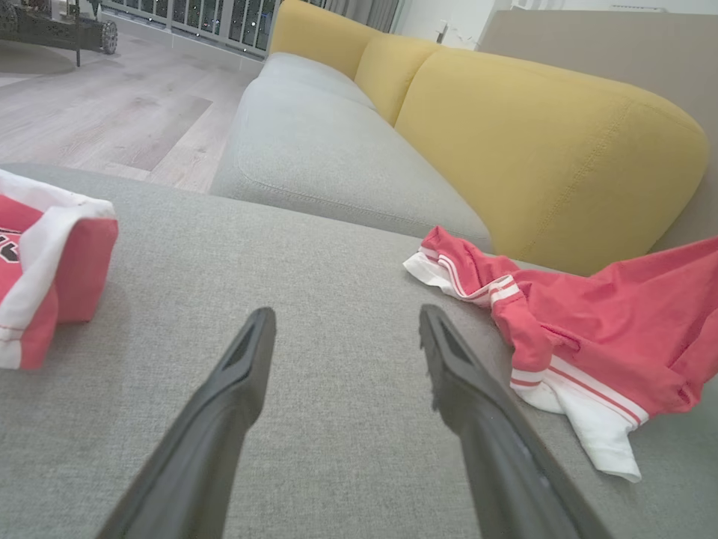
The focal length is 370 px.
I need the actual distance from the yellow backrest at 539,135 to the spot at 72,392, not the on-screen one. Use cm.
about 87 cm
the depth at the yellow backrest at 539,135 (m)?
about 0.78 m
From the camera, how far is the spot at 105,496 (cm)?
about 15 cm
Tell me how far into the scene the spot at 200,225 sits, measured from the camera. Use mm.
about 350 mm
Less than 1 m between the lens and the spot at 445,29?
no
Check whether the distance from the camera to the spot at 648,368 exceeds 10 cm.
yes
